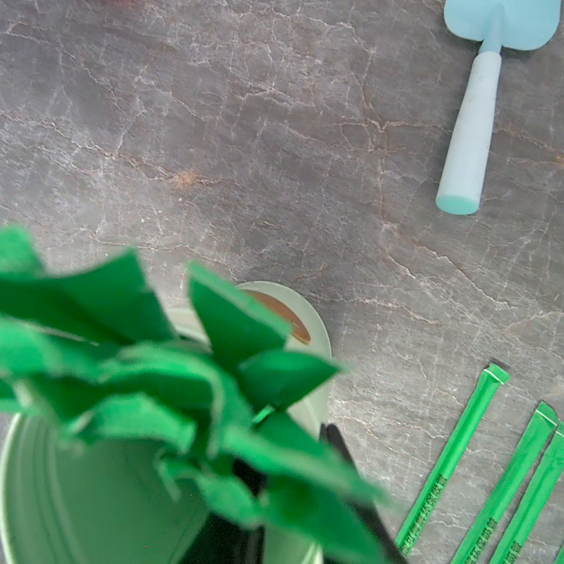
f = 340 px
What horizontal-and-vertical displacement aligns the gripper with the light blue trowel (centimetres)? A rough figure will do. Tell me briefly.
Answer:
Shift 14 centimetres right and 13 centimetres up.
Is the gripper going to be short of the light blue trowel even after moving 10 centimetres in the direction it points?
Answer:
yes
